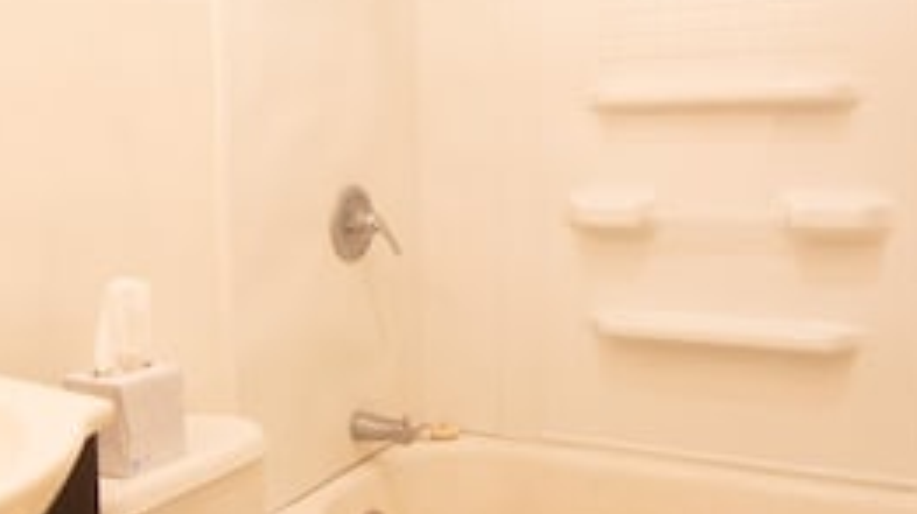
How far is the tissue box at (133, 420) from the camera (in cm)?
111.6
